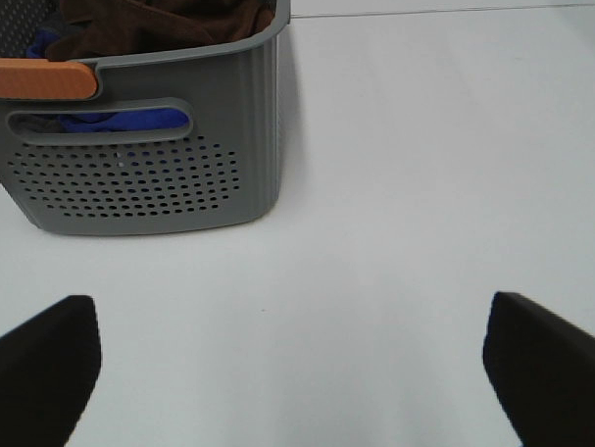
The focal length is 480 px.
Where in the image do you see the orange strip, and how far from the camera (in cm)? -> <35, 80>, 28.1 cm
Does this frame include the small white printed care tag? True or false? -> False
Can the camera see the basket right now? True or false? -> True
